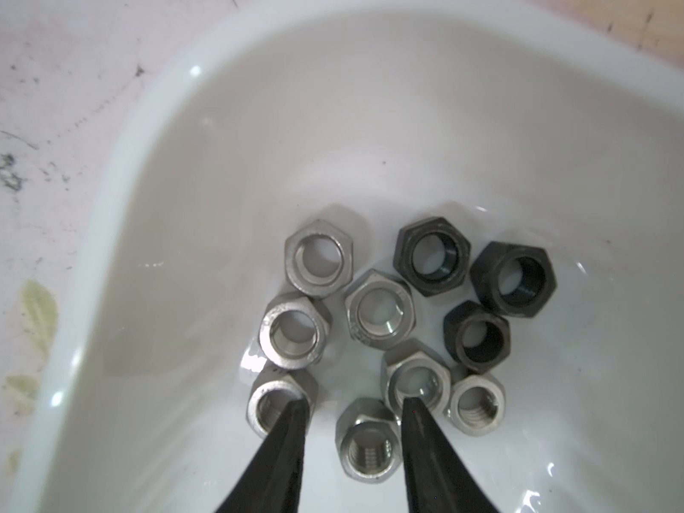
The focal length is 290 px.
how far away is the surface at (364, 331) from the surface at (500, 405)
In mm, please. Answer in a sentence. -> The distance is about 59 mm.
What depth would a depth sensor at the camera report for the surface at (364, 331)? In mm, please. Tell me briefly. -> 104 mm or so.
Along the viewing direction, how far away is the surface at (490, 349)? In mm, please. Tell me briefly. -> Looks like 106 mm.
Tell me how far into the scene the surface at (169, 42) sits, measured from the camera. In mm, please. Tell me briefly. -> Close to 106 mm.
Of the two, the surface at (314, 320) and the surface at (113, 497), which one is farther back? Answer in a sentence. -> My answer is the surface at (113, 497).
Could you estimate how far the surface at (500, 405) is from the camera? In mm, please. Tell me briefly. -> 108 mm, roughly.
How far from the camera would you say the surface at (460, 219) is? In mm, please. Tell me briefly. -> 109 mm or so.
